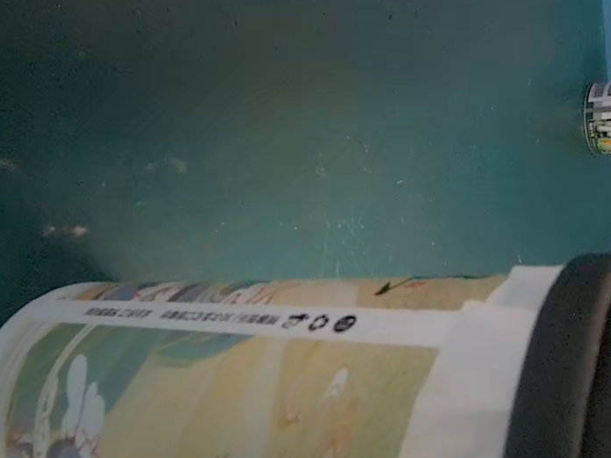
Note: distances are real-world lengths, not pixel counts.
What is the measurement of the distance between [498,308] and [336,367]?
0.029 meters

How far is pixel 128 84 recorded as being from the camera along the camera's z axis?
211mm

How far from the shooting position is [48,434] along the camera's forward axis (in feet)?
0.515

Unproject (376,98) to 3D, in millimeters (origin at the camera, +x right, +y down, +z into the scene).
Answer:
(36, -60, 292)

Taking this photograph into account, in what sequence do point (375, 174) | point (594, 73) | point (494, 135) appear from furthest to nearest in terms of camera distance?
point (594, 73)
point (494, 135)
point (375, 174)

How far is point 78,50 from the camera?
20.0cm

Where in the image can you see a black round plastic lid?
(578, 431)

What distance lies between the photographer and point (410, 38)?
1.007ft

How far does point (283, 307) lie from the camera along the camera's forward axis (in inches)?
5.02

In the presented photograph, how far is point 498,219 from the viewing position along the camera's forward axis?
0.389 metres

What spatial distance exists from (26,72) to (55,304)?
60mm

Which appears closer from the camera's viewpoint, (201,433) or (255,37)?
(201,433)

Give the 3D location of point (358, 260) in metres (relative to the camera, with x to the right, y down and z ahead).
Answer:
(0.028, 0.014, 0.293)

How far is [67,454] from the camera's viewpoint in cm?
15.0

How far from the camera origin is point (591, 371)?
3.10 inches

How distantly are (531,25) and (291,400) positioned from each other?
0.383m

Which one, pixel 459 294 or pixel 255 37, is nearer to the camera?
pixel 459 294
